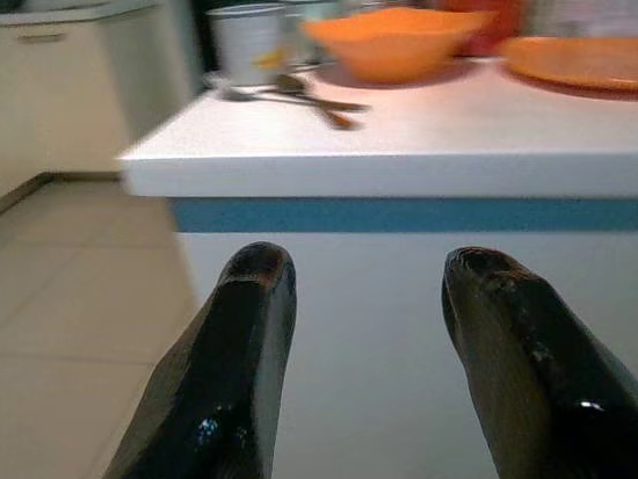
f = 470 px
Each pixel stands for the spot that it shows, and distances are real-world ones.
the spot at (277, 154) to the spot at (258, 249) straight line: 0.251 meters
the spot at (258, 249) observed depth: 0.094 meters
more distant: the spot at (229, 183) or the spot at (265, 37): the spot at (265, 37)
